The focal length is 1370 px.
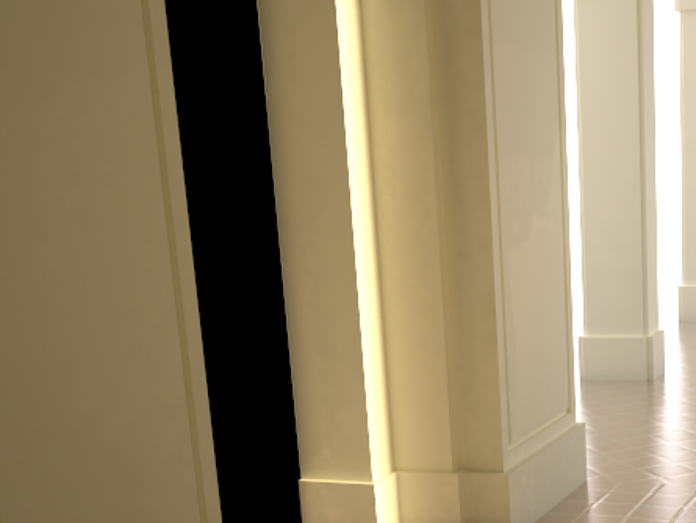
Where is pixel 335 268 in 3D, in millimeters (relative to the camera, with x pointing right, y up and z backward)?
(-73, -49, -8242)

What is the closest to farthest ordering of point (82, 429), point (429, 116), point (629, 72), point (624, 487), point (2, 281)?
1. point (2, 281)
2. point (82, 429)
3. point (429, 116)
4. point (624, 487)
5. point (629, 72)

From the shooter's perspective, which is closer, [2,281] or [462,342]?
[2,281]

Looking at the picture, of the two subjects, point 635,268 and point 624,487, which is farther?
point 635,268

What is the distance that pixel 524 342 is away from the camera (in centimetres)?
865

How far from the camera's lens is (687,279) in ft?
55.1

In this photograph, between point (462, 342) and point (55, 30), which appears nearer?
point (55, 30)

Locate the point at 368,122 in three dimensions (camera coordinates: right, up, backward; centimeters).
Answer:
(12, 79, -837)

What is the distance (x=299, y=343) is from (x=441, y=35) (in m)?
1.96

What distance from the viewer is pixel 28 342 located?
15.0ft

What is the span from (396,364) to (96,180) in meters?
3.81

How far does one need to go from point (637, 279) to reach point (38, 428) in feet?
30.7

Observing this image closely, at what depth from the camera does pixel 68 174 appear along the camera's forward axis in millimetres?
4811

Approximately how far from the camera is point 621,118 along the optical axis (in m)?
13.1

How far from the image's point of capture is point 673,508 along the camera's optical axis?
8.72m

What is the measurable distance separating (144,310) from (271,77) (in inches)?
133

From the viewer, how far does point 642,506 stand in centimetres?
882

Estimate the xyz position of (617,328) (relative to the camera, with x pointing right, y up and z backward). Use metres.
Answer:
(2.60, -0.63, -13.28)

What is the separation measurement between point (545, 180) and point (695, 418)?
336 cm

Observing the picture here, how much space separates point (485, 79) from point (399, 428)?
2.12 metres

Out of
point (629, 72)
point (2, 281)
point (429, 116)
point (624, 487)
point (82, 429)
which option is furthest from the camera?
point (629, 72)

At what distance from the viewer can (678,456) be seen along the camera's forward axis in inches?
397

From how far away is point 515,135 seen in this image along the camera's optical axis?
8.54m
